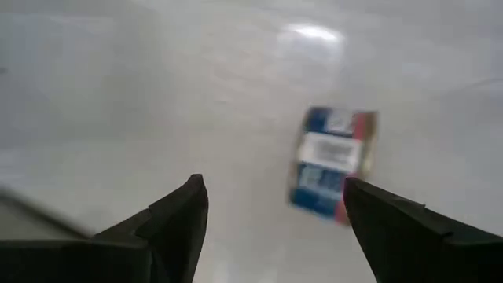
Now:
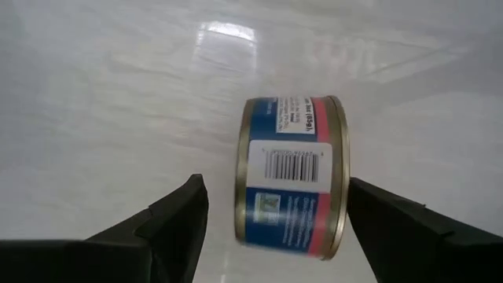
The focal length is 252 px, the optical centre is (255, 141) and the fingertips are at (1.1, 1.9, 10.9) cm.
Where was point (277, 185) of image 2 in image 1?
[320, 163]
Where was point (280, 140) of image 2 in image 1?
[327, 134]
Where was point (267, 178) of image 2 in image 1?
[314, 158]
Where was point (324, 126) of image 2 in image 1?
[360, 131]
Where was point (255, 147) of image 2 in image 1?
[310, 137]
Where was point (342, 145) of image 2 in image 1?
[368, 146]
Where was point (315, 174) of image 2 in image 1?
[347, 159]
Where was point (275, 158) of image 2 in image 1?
[322, 145]
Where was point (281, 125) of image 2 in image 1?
[329, 126]
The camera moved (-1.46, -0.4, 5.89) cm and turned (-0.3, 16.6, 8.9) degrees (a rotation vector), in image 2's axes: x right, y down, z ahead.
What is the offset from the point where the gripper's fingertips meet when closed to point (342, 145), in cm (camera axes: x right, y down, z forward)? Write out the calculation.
Same point in image 1: (368, 146)
Lens distortion: small
With the camera's turn undone = (368, 146) rotated by (0.3, -16.6, -8.9) degrees = (288, 134)
Disparity in x = 288 - 342 = -54 px
Pixels from centre = 288 - 255 = 33 px
Depth = (focal length * move right - pixels from centre * move ahead) / disparity = (252 * (-1.46) - 33 * 5.89) / (-54) = (-367.92 - 194.37) / (-54) = -562.29 / (-54) = 10.4 cm
Right of the camera = (x - centre x) * depth / focal length = (342 - 255) * 10.4 / 252 = 3.6 cm
Down from the camera = (y - centre y) * depth / focal length = (145 - 141) * 10.4 / 252 = 0.2 cm
Offset = (right, down, depth) - fingertips = (3.6, 0.2, 10.4) - (1.1, 1.9, 10.9) = (2.5, -1.7, -0.5) cm
Between the fingers? maybe
